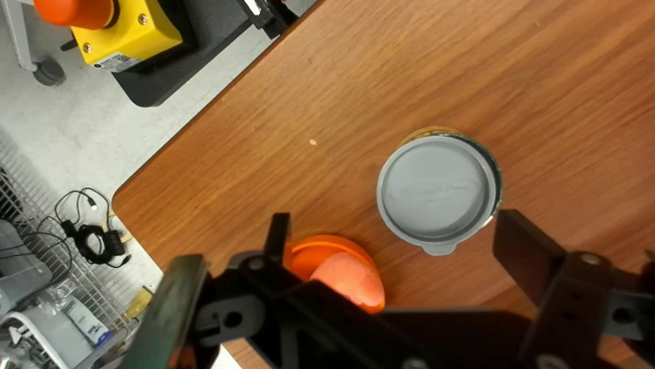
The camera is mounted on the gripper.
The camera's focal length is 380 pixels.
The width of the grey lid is 6.6 cm.
